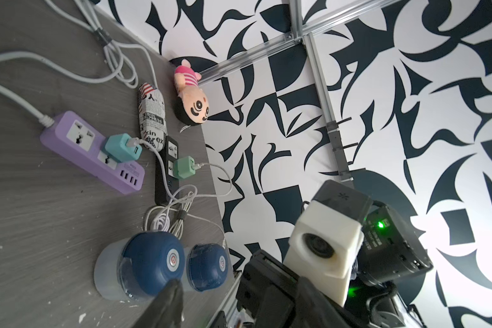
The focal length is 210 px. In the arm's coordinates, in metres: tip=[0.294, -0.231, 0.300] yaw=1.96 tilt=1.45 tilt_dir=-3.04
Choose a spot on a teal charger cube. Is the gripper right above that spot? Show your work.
Teal charger cube: pixel (124, 154)
Going straight down, the gripper lands: left of the picture
Gap right in the picture ≈ 0.038 m
Gap up in the picture ≈ 0.225 m
Picture right, in the arm's axes = (cos(yaw), sin(yaw)) = (cos(1.96), sin(1.96)) = (-0.379, 0.925)
Picture up, in the arm's axes = (-sin(yaw), cos(yaw)) = (-0.925, -0.379)
Move = gap right × picture right + gap up × picture up = 0.038 × (-0.379, 0.925) + 0.225 × (-0.925, -0.379) = (-0.223, -0.050) m
Target = tip + move = (0.294, -0.231) + (-0.223, -0.050) = (0.071, -0.281) m
Distance to move = √((-0.223)² + (-0.050)²) = 0.229 m
Lined up (within 0.02 m)? 0.229 ≥ 0.02, so no
